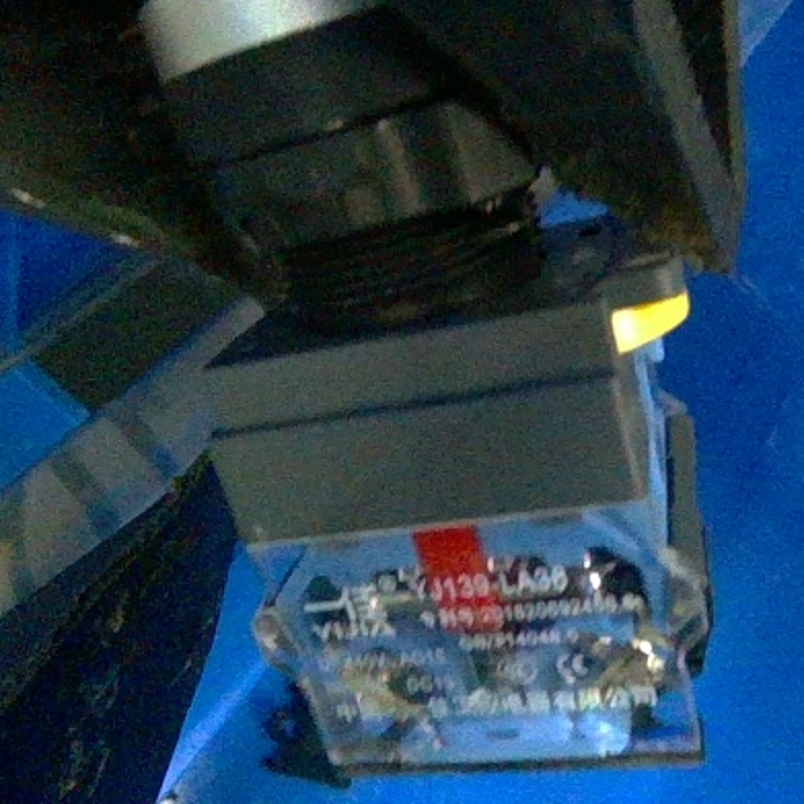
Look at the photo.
Operator: What's the camera's distance to the button near x=436, y=496, in cm?
Robot: 6.6cm
Operator: What side-to-side motion aligns the claw with the button near x=436, y=496, in cm?
Robot: left 1.3cm
Operator: The button near x=436, y=496 relative to the end effector axis, up/down, as seen from the wrist camera, in cm?
Robot: up 2.5cm
